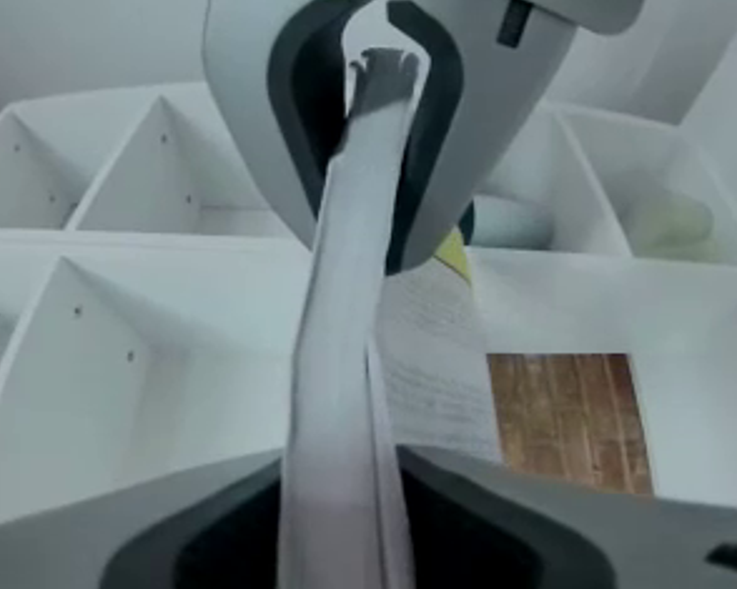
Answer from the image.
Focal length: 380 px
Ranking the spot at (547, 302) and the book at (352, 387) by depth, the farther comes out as the spot at (547, 302).
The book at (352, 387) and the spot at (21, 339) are 33.1cm apart.
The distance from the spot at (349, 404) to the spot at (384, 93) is 9.5cm.
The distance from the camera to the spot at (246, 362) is 50.4cm.
